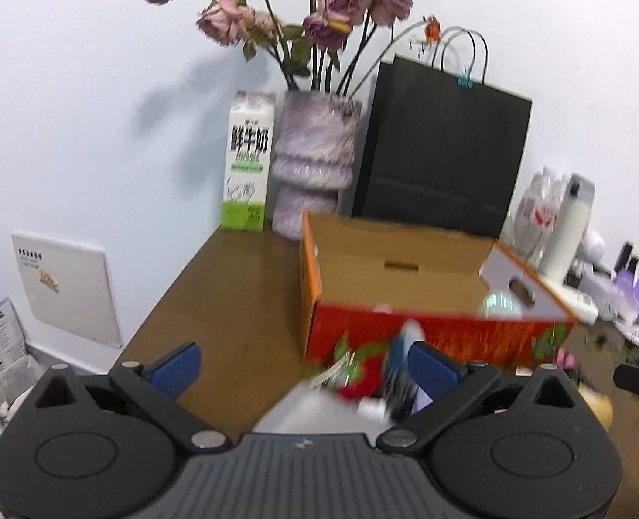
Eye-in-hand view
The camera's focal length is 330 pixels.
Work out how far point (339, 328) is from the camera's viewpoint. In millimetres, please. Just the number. 267
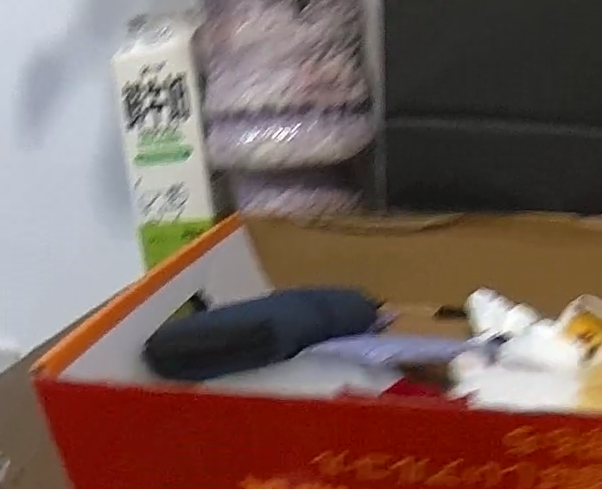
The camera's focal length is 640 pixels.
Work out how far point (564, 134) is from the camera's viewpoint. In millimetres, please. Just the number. 397
